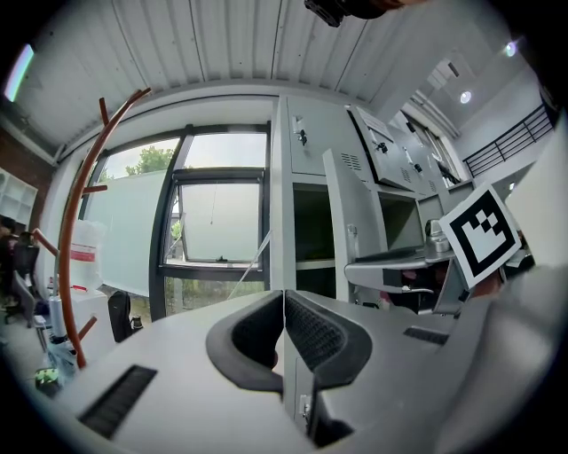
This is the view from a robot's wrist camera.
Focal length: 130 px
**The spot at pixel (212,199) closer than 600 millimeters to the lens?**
No.

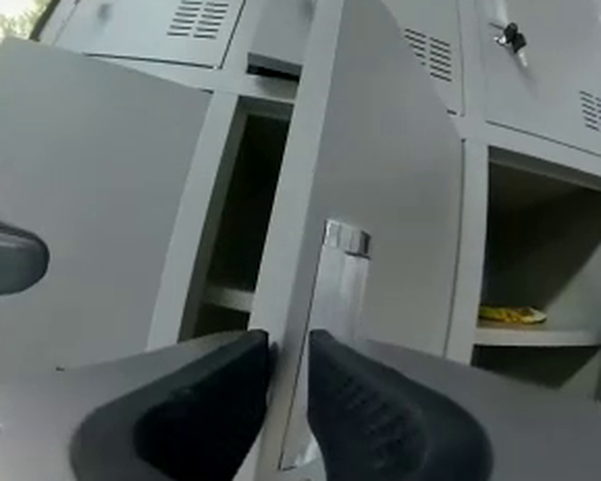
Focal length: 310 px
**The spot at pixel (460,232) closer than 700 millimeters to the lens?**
Yes.

